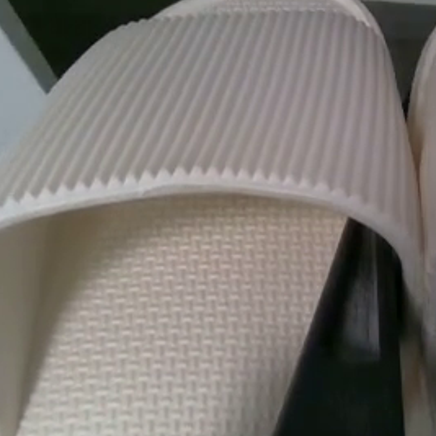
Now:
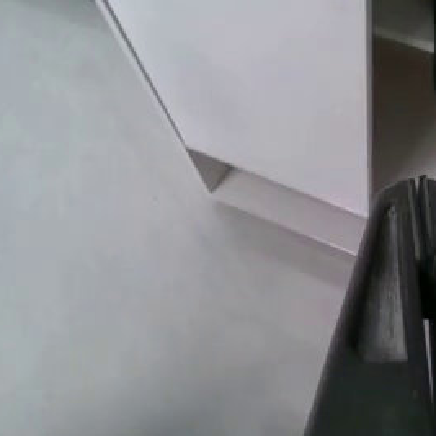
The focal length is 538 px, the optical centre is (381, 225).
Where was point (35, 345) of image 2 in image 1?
out of view
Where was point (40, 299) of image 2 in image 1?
out of view
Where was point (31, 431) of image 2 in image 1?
out of view
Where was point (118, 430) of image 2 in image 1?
out of view
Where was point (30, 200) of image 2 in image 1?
out of view
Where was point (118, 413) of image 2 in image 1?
out of view
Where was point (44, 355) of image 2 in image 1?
out of view
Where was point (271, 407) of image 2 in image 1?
out of view
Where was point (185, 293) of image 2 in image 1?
out of view
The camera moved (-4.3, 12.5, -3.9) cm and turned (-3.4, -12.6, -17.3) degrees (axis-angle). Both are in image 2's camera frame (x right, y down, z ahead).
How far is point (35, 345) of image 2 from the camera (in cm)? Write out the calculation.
In image 1: out of view, so can't triangulate
Depth ≈ 74.3 cm
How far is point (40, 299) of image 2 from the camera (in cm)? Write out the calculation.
In image 1: out of view, so can't triangulate
Depth ≈ 76.3 cm
